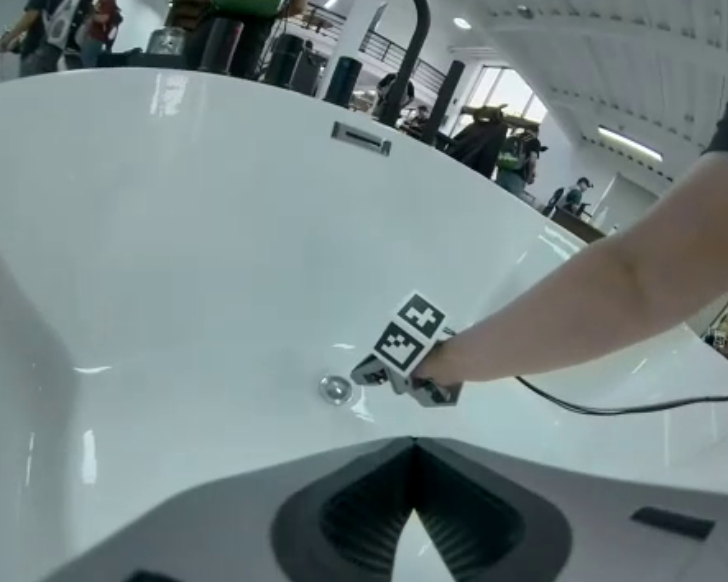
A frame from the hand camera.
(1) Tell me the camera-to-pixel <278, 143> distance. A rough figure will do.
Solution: 34 centimeters
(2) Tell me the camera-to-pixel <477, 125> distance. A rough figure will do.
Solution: 134 centimeters
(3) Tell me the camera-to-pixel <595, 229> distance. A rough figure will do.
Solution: 122 centimeters
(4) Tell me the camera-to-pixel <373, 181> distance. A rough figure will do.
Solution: 43 centimeters
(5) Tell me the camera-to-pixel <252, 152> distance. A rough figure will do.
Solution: 33 centimeters
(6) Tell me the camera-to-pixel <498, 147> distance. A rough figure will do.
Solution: 124 centimeters
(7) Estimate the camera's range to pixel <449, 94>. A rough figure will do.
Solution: 39 centimeters
